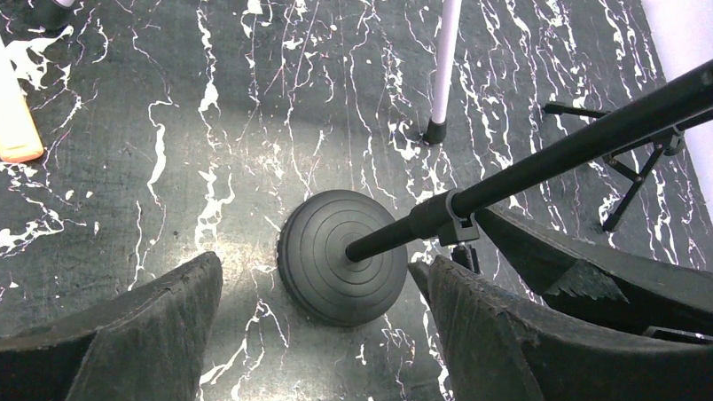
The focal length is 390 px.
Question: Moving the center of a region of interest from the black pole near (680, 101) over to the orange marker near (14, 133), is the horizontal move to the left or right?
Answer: Left

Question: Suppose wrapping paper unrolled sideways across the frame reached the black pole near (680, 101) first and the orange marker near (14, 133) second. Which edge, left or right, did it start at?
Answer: Right

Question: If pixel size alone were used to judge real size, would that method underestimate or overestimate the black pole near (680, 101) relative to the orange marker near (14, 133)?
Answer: Overestimate

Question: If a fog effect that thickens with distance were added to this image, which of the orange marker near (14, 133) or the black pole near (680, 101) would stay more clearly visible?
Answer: The black pole

